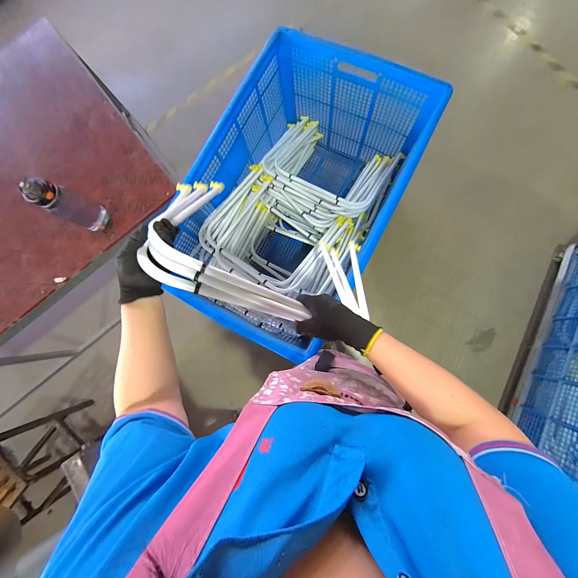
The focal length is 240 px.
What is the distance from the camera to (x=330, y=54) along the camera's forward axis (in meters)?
0.91

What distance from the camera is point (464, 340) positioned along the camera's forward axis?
137.1cm

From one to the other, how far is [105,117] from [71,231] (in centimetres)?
45.5

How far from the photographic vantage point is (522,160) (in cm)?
152.8

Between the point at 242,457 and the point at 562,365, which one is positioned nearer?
the point at 242,457

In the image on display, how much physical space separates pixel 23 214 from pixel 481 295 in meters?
2.17

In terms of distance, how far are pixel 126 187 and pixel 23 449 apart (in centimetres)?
161.6

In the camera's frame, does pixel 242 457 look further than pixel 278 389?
No

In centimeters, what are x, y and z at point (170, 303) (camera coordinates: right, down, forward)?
(-69.7, 8.7, 144.1)

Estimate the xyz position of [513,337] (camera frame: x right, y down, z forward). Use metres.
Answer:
(1.266, 0.272, 1.382)

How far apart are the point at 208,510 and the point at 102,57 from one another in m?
2.90

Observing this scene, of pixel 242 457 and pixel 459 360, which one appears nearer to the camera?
pixel 242 457

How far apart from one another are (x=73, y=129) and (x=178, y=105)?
93.5cm

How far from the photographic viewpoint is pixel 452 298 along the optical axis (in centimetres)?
138.5

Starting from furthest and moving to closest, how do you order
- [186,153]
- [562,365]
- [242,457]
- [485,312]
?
[186,153]
[485,312]
[562,365]
[242,457]

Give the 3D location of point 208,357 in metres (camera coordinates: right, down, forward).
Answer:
(-0.511, 0.432, 1.544)

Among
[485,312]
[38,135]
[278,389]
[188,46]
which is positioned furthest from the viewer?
[188,46]

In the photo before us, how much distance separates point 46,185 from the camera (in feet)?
2.15

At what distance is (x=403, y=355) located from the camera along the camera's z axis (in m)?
0.34

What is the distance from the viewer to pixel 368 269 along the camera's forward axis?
1360 millimetres

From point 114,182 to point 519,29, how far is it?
239.6 centimetres

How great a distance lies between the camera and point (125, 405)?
33.9 cm

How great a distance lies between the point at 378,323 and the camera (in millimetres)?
1343
